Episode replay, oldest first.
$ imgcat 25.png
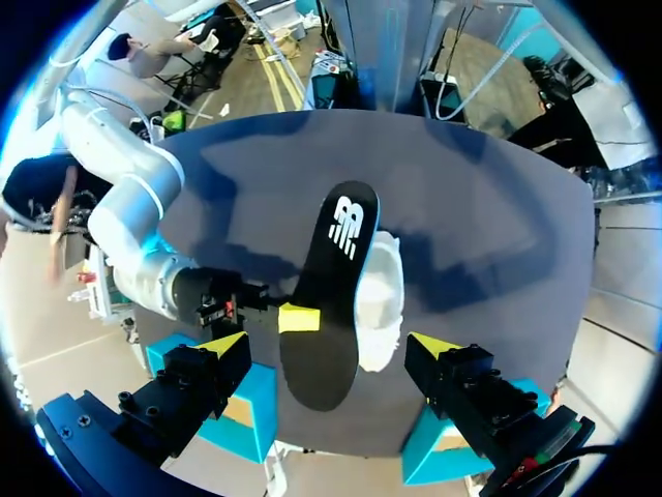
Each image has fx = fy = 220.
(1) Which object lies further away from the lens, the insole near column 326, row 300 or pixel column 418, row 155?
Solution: pixel column 418, row 155
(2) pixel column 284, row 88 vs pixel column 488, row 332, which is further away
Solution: pixel column 284, row 88
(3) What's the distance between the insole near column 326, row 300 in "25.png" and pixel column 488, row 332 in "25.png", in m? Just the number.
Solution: 0.465
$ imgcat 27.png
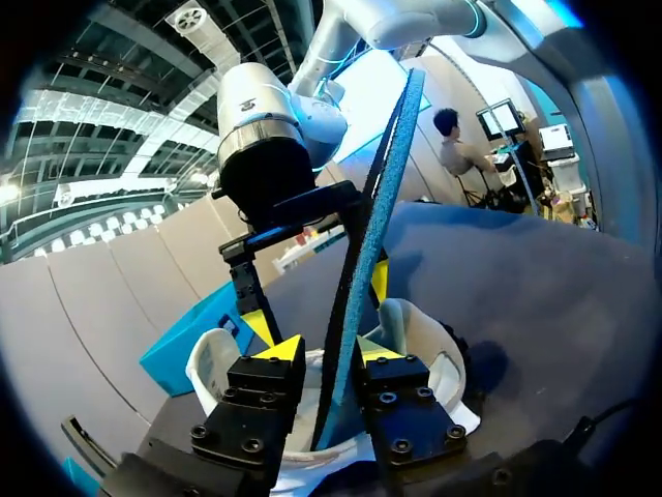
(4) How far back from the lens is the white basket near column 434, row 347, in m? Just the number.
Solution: 0.104
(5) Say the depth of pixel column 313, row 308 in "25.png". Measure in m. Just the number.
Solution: 0.196
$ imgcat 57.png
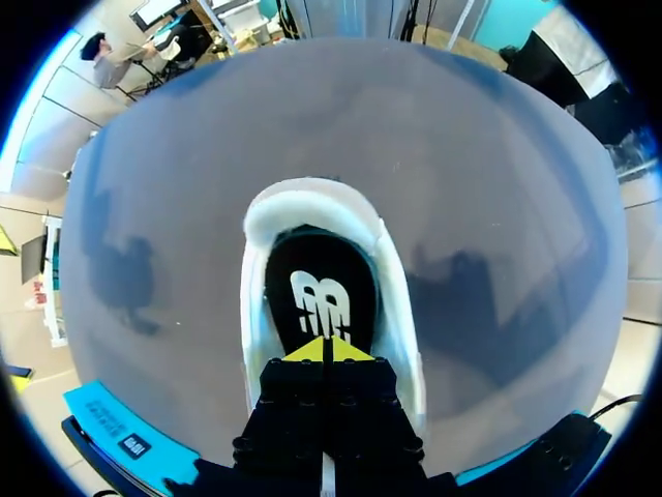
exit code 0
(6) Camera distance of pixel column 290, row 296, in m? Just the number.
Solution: 0.112
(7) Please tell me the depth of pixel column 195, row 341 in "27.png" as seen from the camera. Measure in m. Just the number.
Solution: 0.346
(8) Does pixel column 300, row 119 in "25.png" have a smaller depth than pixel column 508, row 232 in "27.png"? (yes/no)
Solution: No
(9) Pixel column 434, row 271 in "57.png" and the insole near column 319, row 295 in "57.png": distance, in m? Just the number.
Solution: 0.119
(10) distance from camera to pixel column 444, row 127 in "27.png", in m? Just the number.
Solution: 1.424
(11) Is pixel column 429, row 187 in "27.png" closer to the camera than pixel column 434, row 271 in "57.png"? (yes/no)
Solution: No
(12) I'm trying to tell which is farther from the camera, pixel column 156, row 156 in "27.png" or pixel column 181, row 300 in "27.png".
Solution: pixel column 156, row 156 in "27.png"
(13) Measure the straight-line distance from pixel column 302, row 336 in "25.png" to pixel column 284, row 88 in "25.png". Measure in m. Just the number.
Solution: 1.646
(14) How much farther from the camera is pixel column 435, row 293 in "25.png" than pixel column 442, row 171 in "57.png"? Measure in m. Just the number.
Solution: 0.241
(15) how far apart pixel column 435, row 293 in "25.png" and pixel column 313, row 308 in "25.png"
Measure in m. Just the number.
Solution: 0.333
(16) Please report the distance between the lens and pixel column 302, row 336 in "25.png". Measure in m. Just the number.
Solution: 0.205
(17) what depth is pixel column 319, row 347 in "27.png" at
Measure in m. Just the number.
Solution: 0.333
